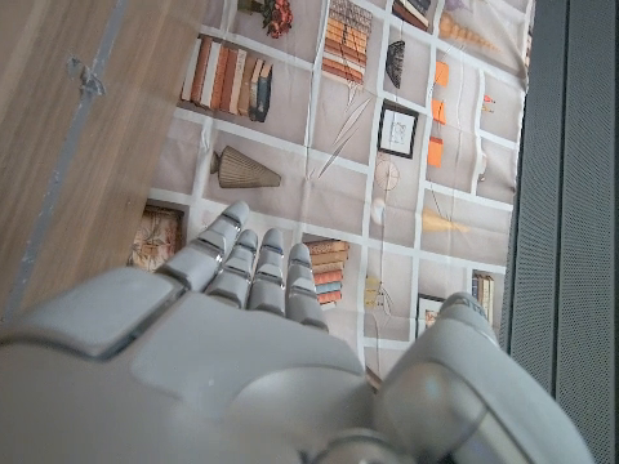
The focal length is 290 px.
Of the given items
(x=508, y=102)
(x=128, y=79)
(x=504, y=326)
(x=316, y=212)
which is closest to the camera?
(x=128, y=79)

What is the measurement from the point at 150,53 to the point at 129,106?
7.5 cm

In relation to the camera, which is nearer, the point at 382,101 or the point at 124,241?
the point at 124,241

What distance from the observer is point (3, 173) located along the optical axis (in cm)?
18.1

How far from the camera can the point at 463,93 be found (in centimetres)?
76.0

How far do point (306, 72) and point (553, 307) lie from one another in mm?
1361

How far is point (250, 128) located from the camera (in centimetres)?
57.6

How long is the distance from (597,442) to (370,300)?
3.576 ft

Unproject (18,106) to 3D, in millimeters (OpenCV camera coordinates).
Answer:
(-184, -73, 182)

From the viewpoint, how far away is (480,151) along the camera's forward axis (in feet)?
2.503

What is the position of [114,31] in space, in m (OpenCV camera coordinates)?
(-0.182, -0.172, 0.270)

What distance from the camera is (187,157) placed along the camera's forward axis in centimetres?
52.7

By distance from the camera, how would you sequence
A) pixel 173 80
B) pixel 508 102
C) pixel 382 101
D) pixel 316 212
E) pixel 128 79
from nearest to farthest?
pixel 128 79
pixel 173 80
pixel 316 212
pixel 382 101
pixel 508 102

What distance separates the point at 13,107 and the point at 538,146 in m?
1.940

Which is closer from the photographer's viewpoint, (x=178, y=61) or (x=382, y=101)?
(x=178, y=61)

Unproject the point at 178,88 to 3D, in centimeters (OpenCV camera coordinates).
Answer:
(-23.5, -23.7, 51.9)

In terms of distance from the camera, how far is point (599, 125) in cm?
128.5

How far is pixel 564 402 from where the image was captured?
1.104m

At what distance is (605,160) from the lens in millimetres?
1217

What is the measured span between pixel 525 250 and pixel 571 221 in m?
0.214

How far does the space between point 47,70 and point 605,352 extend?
1594 millimetres

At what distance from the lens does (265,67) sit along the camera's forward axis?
23.49 inches

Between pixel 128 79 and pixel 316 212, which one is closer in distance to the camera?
pixel 128 79
